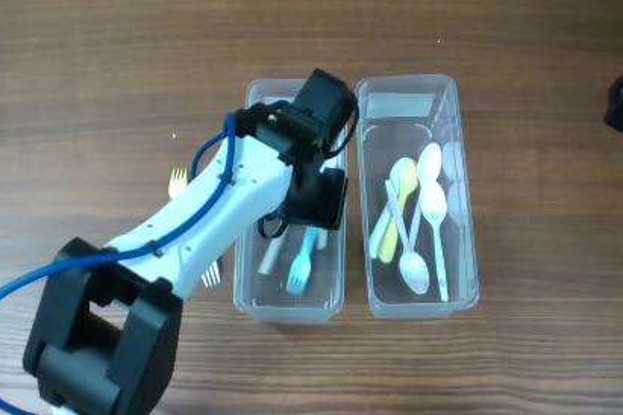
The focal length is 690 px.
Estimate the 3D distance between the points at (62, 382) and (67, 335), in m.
0.038
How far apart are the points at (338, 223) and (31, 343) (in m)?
0.391
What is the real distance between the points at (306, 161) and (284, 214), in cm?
17.7
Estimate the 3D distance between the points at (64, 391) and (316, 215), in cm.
36.2
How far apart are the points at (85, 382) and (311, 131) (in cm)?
28.2
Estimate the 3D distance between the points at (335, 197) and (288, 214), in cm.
5.6
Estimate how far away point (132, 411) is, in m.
0.481
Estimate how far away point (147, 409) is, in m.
0.516
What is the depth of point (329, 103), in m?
0.663
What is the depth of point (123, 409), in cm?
47.8
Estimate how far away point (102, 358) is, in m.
0.490
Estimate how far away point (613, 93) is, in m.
0.636
